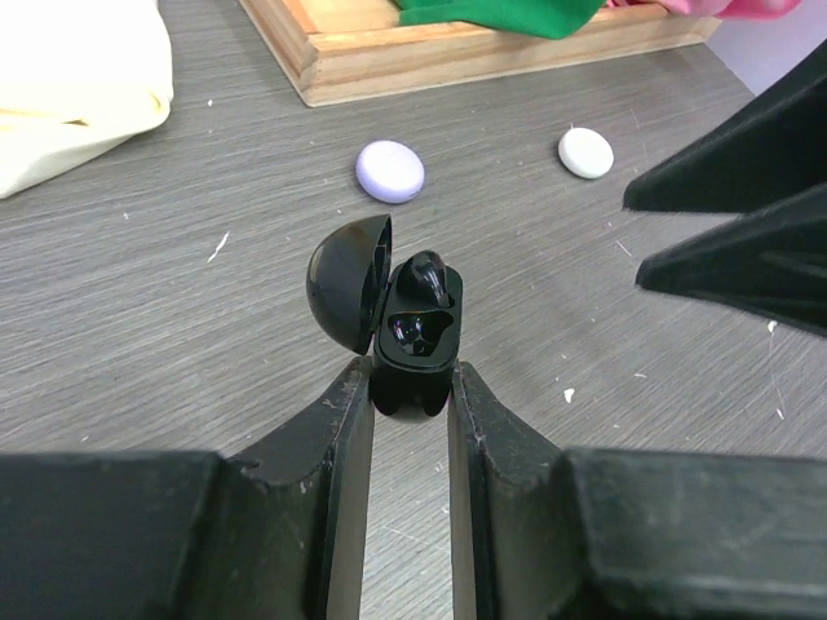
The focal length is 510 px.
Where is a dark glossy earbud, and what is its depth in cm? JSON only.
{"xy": [423, 278], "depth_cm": 13.1}
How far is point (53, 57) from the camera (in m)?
0.282
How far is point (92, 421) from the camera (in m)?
0.242
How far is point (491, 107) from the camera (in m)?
0.450
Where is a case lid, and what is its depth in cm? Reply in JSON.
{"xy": [349, 270], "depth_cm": 11.4}
